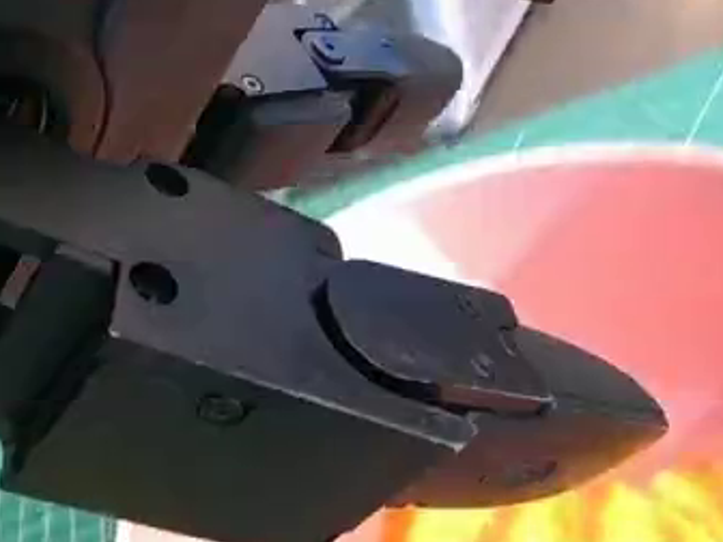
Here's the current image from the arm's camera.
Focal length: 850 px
**Is pixel (551, 233) less than 0.45 m from the camera?
a) Yes b) No**
a)

**How far are pixel (551, 233) and pixel (704, 72) from each other?
a) 0.408 m b) 0.232 m**
b)

**does pixel (569, 201) sit further than 0.1 m away from the lens
a) Yes b) No**
a)

